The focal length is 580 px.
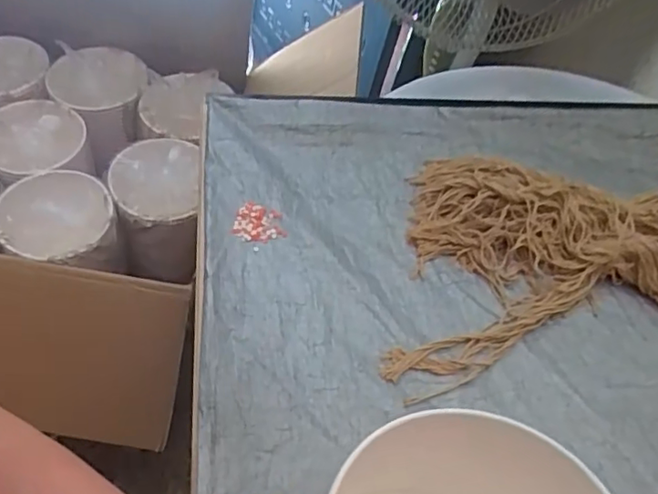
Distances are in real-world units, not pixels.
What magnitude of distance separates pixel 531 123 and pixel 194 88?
18.98 inches

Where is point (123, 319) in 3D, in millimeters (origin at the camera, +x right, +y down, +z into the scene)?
(-280, 98, 747)

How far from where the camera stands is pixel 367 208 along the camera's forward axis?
2.028ft

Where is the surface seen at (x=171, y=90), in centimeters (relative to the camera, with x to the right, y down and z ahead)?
(-25.2, -24.4, 91.1)

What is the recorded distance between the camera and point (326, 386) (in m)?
0.482

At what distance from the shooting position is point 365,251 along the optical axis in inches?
22.98

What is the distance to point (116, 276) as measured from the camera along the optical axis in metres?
0.717

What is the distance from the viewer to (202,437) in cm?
42.7

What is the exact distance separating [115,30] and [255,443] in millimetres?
966

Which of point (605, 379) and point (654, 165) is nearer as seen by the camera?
point (605, 379)

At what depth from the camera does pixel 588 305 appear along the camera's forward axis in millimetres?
588

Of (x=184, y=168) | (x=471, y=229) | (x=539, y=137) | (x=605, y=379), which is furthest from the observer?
(x=184, y=168)

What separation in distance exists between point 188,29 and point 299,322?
0.804m

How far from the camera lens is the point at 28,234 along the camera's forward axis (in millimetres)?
760

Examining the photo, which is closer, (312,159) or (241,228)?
(241,228)

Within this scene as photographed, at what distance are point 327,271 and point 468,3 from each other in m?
0.572

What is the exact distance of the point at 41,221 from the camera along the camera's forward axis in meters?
0.772

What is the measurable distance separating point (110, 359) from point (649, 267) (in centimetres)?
64.6

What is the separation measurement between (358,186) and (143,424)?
0.463 m

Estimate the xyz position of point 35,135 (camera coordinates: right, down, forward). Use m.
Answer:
(-0.439, -0.167, 0.829)

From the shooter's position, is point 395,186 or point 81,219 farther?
point 81,219

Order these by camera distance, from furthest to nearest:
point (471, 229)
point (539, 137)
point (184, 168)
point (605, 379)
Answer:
1. point (184, 168)
2. point (539, 137)
3. point (471, 229)
4. point (605, 379)

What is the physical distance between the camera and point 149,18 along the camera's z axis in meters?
1.089
